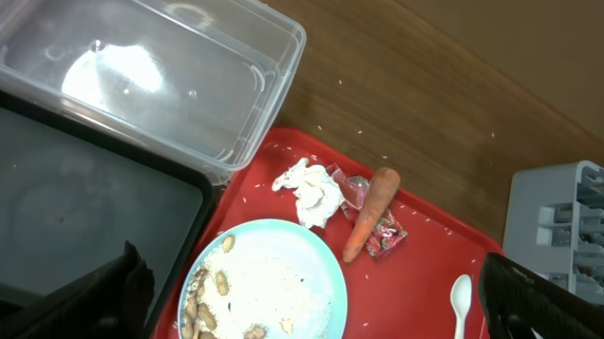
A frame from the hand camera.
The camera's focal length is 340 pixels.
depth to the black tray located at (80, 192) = 360 millimeters.
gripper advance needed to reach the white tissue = 274 millimeters.
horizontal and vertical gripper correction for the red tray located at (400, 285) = 111 millimeters to the right / 283 millimeters down.
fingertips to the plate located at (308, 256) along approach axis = 242 millimeters.
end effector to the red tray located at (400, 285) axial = 251 millimeters.
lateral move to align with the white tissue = 3 millimeters to the right.
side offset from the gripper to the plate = 8 millimeters to the left.
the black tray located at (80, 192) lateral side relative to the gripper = Left.
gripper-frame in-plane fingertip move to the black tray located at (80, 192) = 249 millimeters to the left / 127 millimeters down.
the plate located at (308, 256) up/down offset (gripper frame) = 223 millimeters down.
